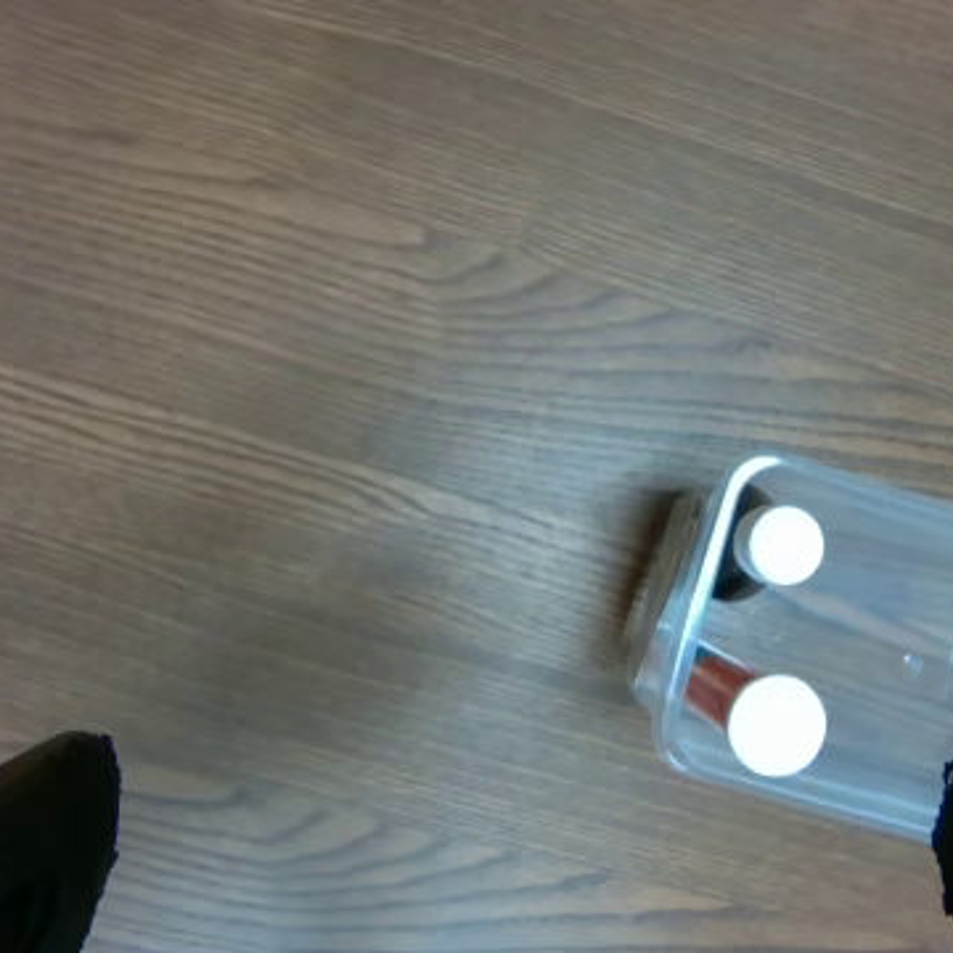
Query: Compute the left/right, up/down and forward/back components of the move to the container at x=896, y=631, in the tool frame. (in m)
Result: The gripper should go 0.193m to the right, 0.196m down and 0.298m forward.
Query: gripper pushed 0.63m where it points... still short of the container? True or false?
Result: False.
